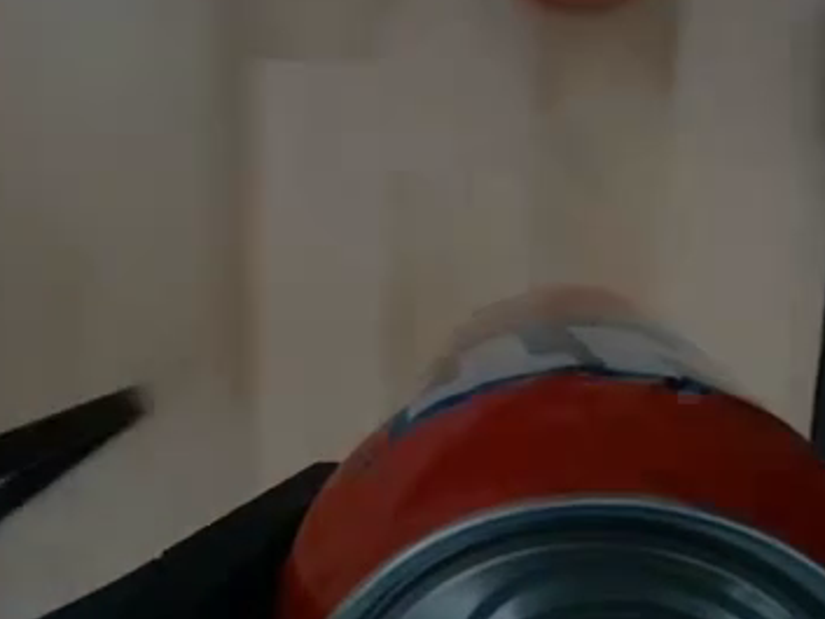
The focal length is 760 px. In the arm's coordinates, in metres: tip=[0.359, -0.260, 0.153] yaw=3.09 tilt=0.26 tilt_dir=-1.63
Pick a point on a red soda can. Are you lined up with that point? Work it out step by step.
Red soda can: at (597, 496)
Where the gripper would land: (565, 505)
Gap right in the image ~ -0.002 m
Gap up in the image ~ 0.013 m
Image right, in the arm's axes = (cos(yaw), sin(yaw)) = (cos(3.09), sin(3.09)) = (-0.999, 0.052)
Image up, in the arm's axes = (-sin(yaw), cos(yaw)) = (-0.052, -0.999)
Move = gap right * image right + gap up * image up = -0.002 * (-0.999, 0.052) + 0.013 * (-0.052, -0.999) = (0.001, -0.013) m
Goal = tip + move = (0.359, -0.260) + (0.001, -0.013) = (0.360, -0.273) m
Distance to move = sqrt(0.001**2 + (-0.013)**2) = 0.013 m
Lined up (within 0.02 m)? 0.013 < 0.02, so yes
